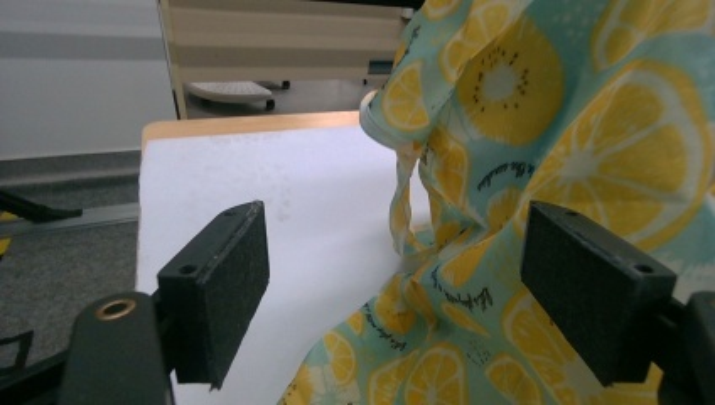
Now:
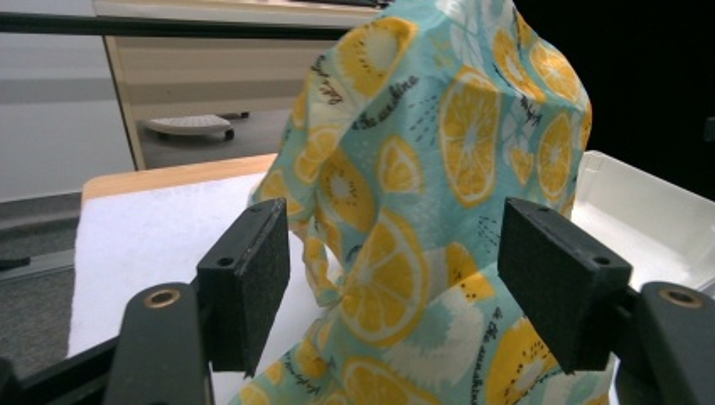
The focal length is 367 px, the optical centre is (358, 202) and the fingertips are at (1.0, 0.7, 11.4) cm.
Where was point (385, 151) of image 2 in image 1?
[621, 0]
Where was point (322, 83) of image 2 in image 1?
out of view
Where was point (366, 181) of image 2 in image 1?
[563, 59]
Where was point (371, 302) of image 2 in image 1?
[583, 206]
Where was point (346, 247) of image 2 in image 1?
[478, 173]
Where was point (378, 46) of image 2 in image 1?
out of view
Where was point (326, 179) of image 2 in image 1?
[477, 76]
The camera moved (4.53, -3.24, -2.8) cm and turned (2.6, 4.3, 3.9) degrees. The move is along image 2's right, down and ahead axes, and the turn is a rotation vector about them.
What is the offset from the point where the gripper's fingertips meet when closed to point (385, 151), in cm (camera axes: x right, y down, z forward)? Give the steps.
In image 1: (621, 0)
Lens distortion: small
Corrected for the turn = (621, 0) rotated by (-2.6, -4.3, -3.9) degrees = (563, 15)
Shift in x = 563 - 385 = 178 px
Pixels from centre = 563 - 358 = 205 px
Depth = (focal length * move right - pixels from centre * move ahead) / shift = (367 * 4.53 - 205 * (-2.8)) / 178 = (1662.51 - (-574)) / 178 = 2236.51 / 178 = 12.6 cm
Right of the camera = (x - centre x) * depth / focal length = (385 - 358) * 12.6 / 367 = 0.9 cm
Down from the camera = (y - centre y) * depth / focal length = (151 - 202) * 12.6 / 367 = -1.8 cm
Offset = (right, down, depth) - fingertips = (0.9, -1.8, 12.6) - (1.0, 0.7, 11.4) = (-0.1, -2.5, 1.2) cm
Between the fingers? no
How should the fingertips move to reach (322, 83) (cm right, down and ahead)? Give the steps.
In image 1: out of view, so can't triangulate
Depth ≈ 15.2 cm
Right of the camera = (x - centre x) * depth / focal length = (322 - 358) * 15.2 / 367 = -1.5 cm
Down from the camera = (y - centre y) * depth / focal length = (83 - 202) * 15.2 / 367 = -4.9 cm
Offset = (right, down, depth) - fingertips = (-1.5, -4.9, 15.2) - (1.0, 0.7, 11.4) = (-2.5, -5.6, 3.8) cm
Between the fingers? no
